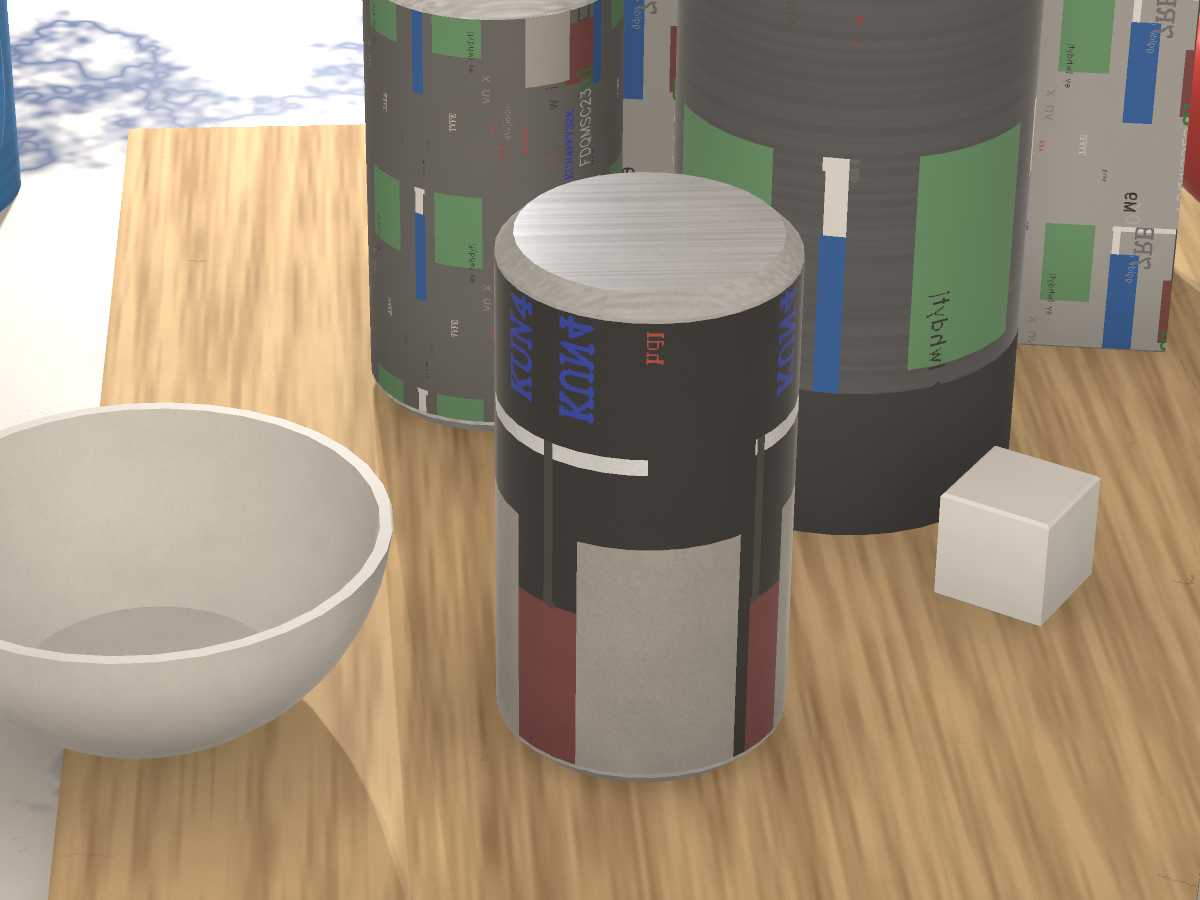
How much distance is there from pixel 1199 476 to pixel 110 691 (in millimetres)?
305

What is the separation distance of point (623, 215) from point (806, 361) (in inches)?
4.45

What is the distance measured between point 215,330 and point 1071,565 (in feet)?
0.84

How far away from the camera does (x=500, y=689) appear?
805 millimetres

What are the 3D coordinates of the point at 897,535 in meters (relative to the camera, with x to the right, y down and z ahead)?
(0.074, 0.021, 0.887)

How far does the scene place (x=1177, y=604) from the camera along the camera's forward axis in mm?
860

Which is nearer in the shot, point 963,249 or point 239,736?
point 239,736

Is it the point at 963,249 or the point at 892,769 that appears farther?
the point at 963,249

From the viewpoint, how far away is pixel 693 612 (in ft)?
2.52

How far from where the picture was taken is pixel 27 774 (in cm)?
79.8

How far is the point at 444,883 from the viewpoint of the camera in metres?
0.76

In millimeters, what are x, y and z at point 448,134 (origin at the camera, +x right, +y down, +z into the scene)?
(-38, -78, 886)

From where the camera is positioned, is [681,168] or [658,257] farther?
[681,168]

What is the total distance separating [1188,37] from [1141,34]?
1.2 centimetres

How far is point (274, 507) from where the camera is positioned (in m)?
0.84

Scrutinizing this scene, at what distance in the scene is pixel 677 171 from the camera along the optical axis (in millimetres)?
877

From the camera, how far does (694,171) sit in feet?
2.83
